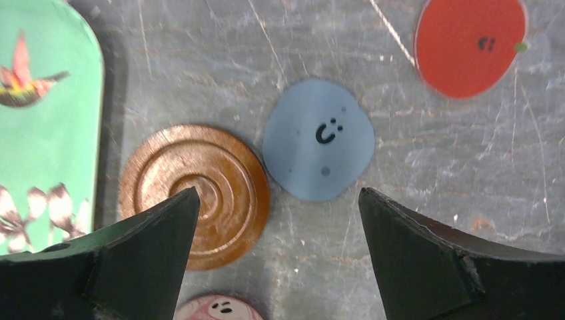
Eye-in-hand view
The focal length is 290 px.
What is the projected distance from the fingertips to the orange-brown coaster at <193, 156> along the approach direction? I need it in millimeters. Answer: about 51 mm
What is the projected distance from the fingertips to the green floral tray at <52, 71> along the approach direction? I need it in millimeters. Answer: about 94 mm
Do we move right or left to line up with the green floral tray? Answer: left
Horizontal alignment with the orange-brown coaster at <193, 156> requires moving which way, left or right? Answer: left
